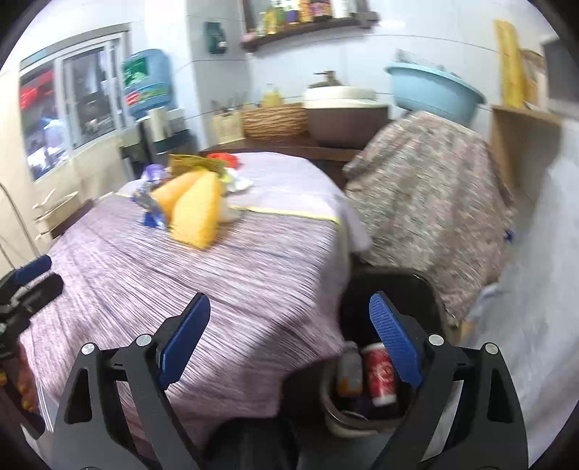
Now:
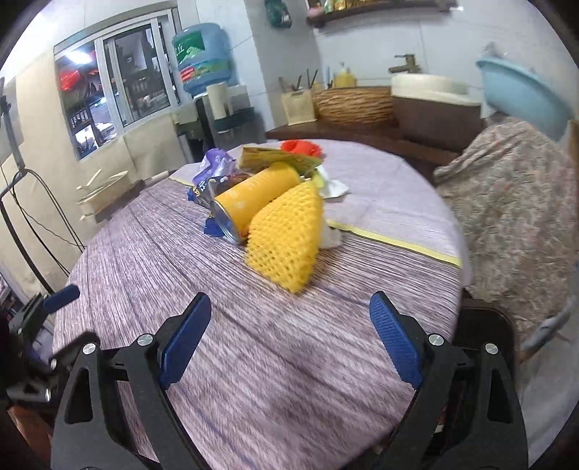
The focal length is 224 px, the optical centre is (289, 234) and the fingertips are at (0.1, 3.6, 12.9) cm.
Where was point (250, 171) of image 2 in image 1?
[177, 175]
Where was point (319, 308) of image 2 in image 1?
[219, 256]
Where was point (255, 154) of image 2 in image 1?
[179, 161]
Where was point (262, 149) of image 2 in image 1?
[185, 156]
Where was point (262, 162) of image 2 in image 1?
[186, 167]
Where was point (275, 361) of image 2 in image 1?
[187, 292]
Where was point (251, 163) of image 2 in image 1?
[179, 170]
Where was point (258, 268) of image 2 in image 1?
[179, 238]
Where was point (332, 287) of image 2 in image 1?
[230, 243]
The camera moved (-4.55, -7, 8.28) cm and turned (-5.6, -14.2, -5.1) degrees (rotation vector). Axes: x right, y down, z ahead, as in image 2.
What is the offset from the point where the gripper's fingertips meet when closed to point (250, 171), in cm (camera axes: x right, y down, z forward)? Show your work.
Match in image 1: (177, 175)
Lens distortion: too large to triangulate
Depth by eye: about 32.0 cm
Right of the camera: about -5.9 cm
Down from the camera: about -9.3 cm
Offset = (right, down, depth) - fingertips = (-5.9, -9.3, 32.0) - (0.1, 3.6, 12.9) = (-6.0, -12.9, 19.1) cm
Would the fingertips close on that exact spot? no
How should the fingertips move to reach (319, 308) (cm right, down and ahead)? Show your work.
Match in image 1: (219, 256)
Lens distortion: small
Without the rotation = (219, 256) rotated by (5.6, 14.2, 5.1) degrees = (276, 230)
Parallax in y = 230 - 308 = -78 px
Pixels from centre = 230 - 234 = -4 px
Depth = (focal length * move down - pixels from centre * move ahead) / parallax = (224 * (-7) - (-4) * 8.28) / (-78) = (-1568 - (-33.12)) / (-78) = -1534.88 / (-78) = 19.7 cm
Right of the camera: about 2.7 cm
Down from the camera: about 6.9 cm
Offset = (right, down, depth) - fingertips = (2.7, 6.9, 19.7) - (0.1, 3.6, 12.9) = (2.6, 3.3, 6.8) cm
Would the fingertips close on that exact spot? no
